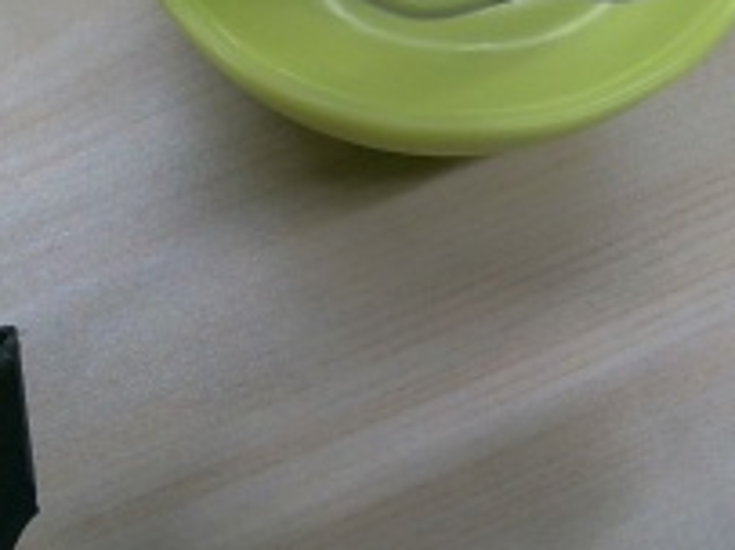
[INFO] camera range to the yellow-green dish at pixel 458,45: 0.09 meters.
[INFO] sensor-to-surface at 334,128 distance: 0.10 meters.
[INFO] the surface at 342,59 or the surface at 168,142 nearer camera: The surface at 342,59.
